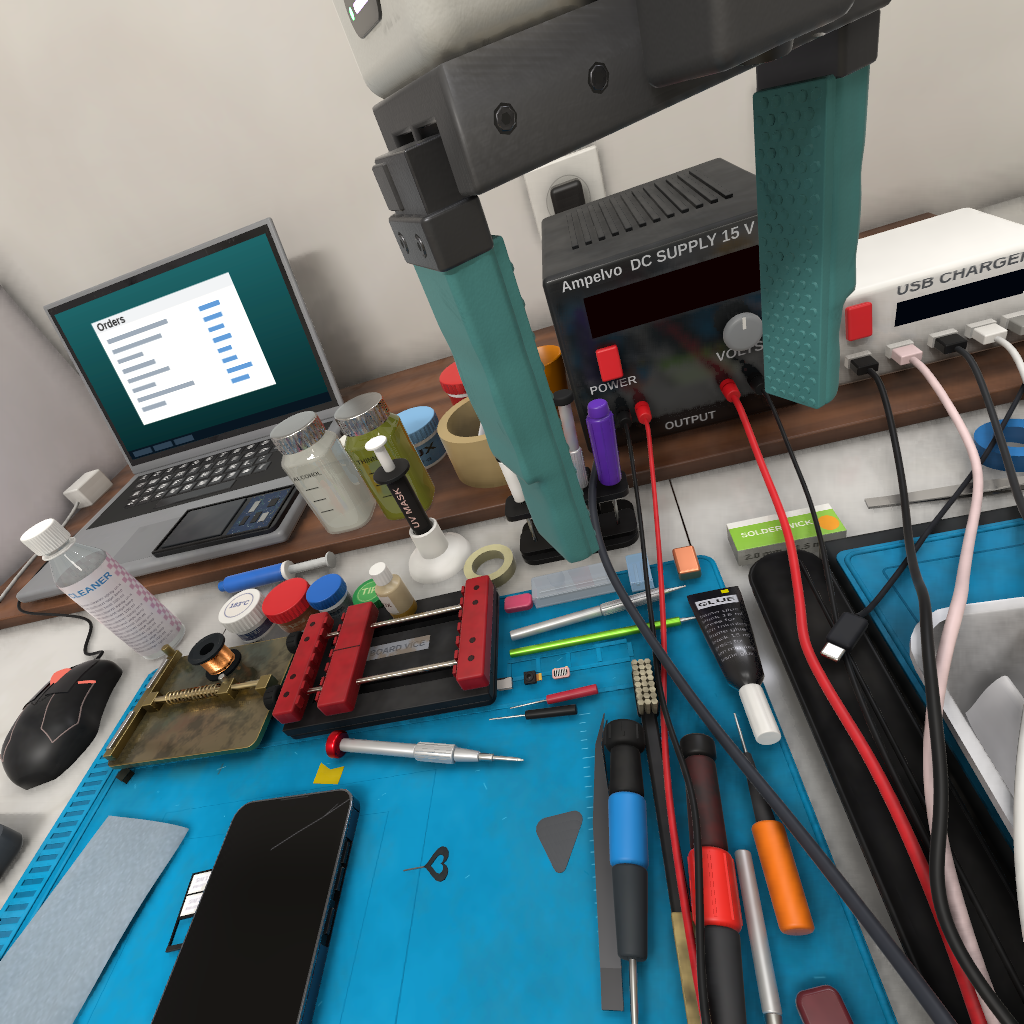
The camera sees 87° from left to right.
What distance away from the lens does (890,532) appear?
30.6 centimetres

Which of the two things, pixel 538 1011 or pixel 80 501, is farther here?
pixel 80 501

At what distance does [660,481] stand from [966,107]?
21.55 inches

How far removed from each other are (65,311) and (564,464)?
0.794m

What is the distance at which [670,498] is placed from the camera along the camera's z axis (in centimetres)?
40.9

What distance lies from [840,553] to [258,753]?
37.1 centimetres

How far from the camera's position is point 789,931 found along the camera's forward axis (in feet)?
0.648

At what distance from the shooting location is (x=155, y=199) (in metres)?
0.645

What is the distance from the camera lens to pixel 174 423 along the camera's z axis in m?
0.700

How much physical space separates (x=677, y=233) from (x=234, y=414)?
0.568 m

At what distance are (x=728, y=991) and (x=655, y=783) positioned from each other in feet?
0.251

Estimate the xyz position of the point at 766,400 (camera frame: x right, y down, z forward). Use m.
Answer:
(0.198, -0.087, 0.421)

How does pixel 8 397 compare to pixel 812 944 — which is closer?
pixel 812 944

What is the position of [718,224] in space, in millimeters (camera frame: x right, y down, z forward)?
(132, -184, 347)

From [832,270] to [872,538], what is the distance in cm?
19.8

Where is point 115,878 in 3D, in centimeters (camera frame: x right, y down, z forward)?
(-22.4, 20.7, 30.6)

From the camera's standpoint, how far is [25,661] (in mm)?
520

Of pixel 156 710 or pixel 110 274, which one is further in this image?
pixel 110 274

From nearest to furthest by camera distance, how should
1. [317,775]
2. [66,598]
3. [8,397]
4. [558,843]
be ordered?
[558,843]
[317,775]
[66,598]
[8,397]

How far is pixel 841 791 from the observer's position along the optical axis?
0.218 metres

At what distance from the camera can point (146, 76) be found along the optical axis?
1.875 ft

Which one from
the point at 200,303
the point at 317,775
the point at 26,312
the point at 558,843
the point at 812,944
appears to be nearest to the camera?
the point at 812,944

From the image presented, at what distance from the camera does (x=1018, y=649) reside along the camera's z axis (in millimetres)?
215
